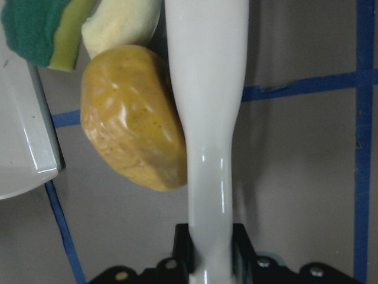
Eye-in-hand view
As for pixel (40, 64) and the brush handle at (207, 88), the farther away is pixel (40, 64).
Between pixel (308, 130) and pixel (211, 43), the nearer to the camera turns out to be pixel (211, 43).
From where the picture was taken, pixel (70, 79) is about 19.6 centimeters away.
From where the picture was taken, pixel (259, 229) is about 21.2 centimeters away.
